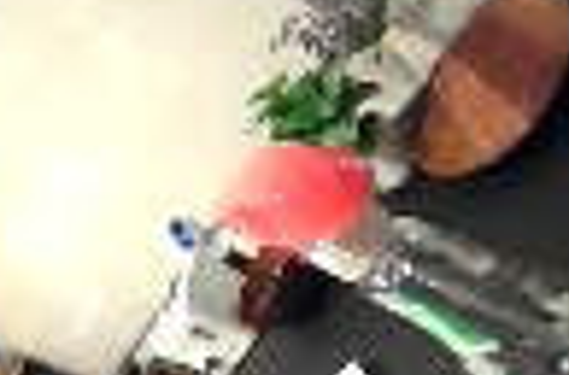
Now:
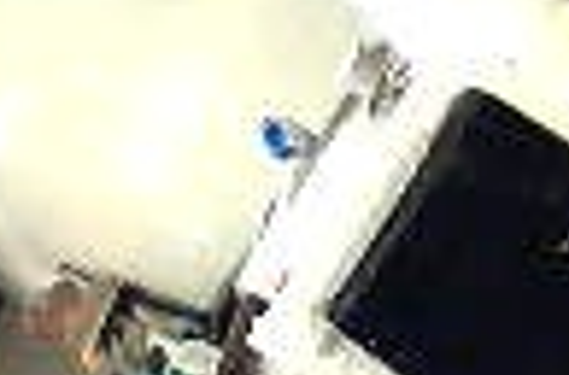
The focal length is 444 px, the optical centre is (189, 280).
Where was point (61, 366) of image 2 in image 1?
out of view
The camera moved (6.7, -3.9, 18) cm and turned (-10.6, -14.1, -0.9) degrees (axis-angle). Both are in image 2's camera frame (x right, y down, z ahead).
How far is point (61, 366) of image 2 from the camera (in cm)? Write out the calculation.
Match in image 1: out of view, so can't triangulate
Depth by eye ~ 618.8 cm
